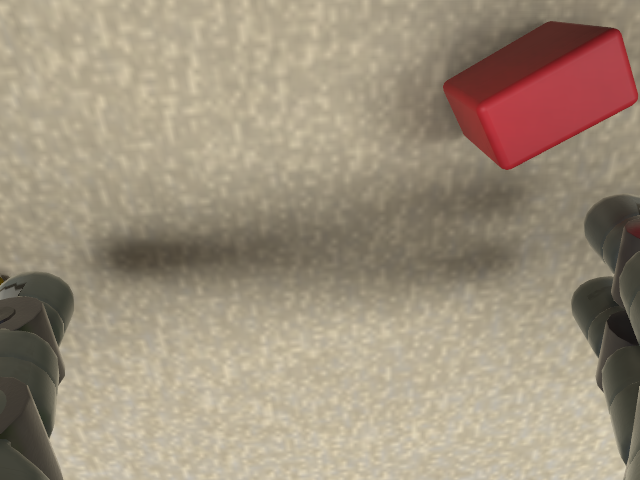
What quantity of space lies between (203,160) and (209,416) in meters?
0.103

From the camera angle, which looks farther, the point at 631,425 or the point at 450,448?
the point at 450,448

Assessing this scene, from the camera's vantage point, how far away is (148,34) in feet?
0.410

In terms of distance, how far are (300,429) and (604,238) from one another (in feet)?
0.434

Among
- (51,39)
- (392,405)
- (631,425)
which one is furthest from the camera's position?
(392,405)

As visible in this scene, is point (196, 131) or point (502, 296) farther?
point (502, 296)

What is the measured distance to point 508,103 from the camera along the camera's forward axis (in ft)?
0.341

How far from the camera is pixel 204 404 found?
184 mm

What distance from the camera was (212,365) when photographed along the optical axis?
0.575 ft

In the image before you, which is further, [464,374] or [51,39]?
[464,374]

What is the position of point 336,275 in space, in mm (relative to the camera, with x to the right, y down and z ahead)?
(5, 12, 159)

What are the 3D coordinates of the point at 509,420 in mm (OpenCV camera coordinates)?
(75, 72, 192)

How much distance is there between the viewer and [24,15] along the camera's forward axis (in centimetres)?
12.2

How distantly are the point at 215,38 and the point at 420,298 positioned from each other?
0.336 feet

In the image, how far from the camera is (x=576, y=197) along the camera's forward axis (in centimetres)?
14.9

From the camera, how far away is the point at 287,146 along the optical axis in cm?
13.9

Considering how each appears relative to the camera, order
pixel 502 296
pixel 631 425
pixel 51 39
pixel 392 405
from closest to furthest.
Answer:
pixel 631 425, pixel 51 39, pixel 502 296, pixel 392 405

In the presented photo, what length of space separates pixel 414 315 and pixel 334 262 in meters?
0.035

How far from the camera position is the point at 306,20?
12.4cm

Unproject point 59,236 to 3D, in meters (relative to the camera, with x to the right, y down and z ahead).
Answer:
(-0.081, -0.001, 0.150)

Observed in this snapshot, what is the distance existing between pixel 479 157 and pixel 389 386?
9.1 cm

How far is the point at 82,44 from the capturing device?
125 millimetres

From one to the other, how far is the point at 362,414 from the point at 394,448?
2.4 cm
